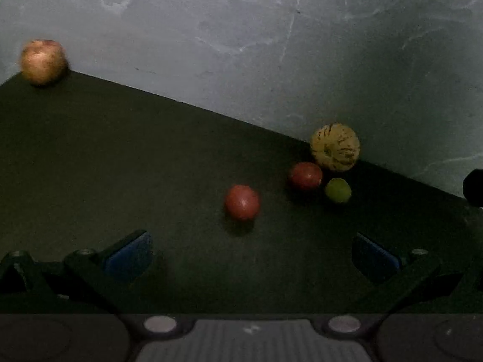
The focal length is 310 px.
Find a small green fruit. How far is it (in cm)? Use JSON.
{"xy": [338, 190], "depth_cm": 29.0}
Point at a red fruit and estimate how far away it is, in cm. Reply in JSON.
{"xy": [242, 201], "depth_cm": 25.3}
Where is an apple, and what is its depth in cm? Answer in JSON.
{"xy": [42, 61], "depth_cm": 31.3}
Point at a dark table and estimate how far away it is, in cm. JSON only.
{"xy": [80, 160], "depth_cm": 27.4}
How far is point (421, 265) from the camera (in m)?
0.086
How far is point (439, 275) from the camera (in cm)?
8.1
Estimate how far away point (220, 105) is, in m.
0.370
